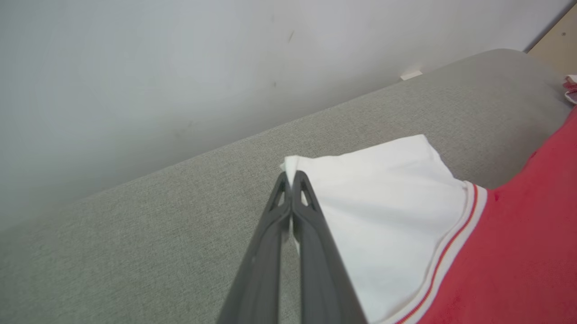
Question: In this photo, does the point at x=146, y=34 lie less than 53cm from the point the shot was taken from? Return a boolean.
Answer: true

Question: In this picture, how far from the camera is the point at x=378, y=80?
Answer: roughly 53cm

Question: How far off is the point at x=82, y=256 from whoever took this picture?
Answer: roughly 16cm

Question: The point at x=510, y=139: less than 60cm from camera? Return a boolean.
Answer: true

Question: Depth reading at the point at x=121, y=84?
Answer: roughly 28cm

